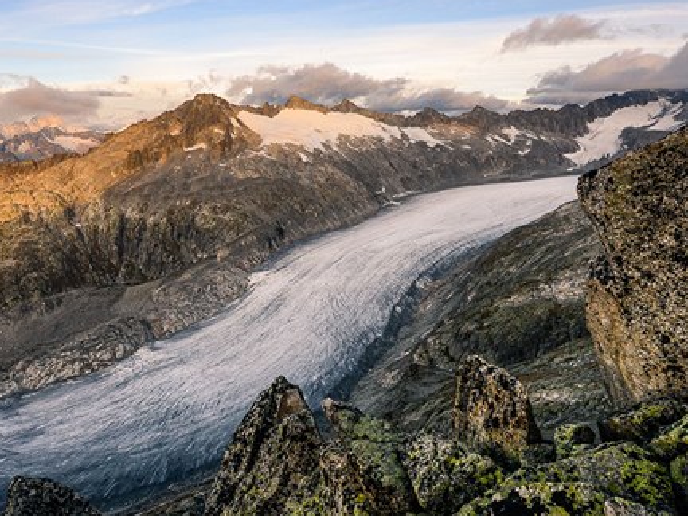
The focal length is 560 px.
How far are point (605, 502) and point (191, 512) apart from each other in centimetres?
2249

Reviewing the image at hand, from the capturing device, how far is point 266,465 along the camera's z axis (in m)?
21.0

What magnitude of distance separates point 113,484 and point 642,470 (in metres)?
81.7

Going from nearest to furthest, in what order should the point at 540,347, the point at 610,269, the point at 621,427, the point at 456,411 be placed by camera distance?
the point at 621,427 → the point at 610,269 → the point at 456,411 → the point at 540,347

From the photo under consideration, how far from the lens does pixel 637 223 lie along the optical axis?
1468cm

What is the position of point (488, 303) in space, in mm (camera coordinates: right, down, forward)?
(19598, 6188, 75947)

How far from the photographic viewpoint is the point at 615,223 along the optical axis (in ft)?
49.2

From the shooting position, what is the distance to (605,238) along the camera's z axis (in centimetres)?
1533

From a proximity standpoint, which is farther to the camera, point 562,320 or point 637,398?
point 562,320

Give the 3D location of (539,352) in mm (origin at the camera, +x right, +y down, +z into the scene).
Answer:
(20747, 10085, 59176)

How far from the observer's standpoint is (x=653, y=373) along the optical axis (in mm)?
14344

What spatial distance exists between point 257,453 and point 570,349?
104 ft

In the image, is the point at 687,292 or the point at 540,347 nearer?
the point at 687,292

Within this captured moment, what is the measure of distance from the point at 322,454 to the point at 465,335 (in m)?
57.1

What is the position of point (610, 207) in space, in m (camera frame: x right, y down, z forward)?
(7.20, -1.35, 15.03)

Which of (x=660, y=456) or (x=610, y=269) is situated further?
(x=610, y=269)

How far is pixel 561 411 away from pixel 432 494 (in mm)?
16991

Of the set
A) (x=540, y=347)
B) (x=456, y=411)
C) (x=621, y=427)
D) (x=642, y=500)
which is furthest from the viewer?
(x=540, y=347)

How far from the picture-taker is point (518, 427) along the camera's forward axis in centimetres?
1574

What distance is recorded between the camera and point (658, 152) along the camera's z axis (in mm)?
14509

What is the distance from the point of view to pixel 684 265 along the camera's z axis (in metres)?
14.0

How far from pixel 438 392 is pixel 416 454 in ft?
133

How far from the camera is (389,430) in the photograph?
725 inches
